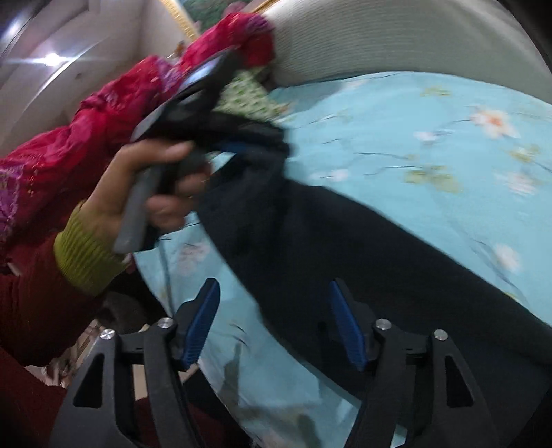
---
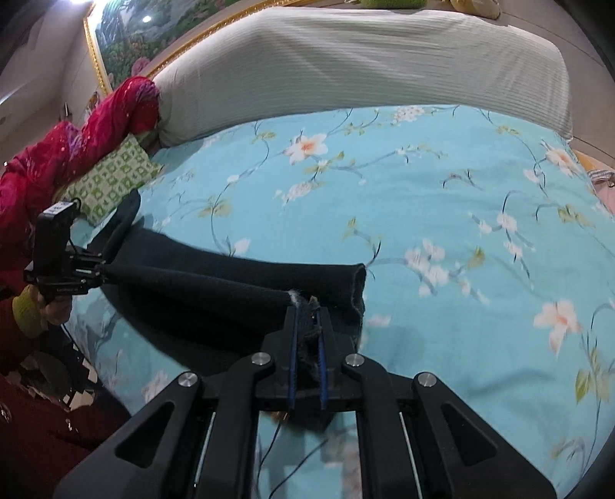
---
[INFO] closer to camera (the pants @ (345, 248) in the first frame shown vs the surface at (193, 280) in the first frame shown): the pants @ (345, 248) in the first frame shown
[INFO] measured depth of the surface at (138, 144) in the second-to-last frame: 13.8 cm
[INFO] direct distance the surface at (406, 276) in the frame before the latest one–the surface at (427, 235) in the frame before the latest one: 6.3 cm
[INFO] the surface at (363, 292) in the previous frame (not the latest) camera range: 16.6 cm
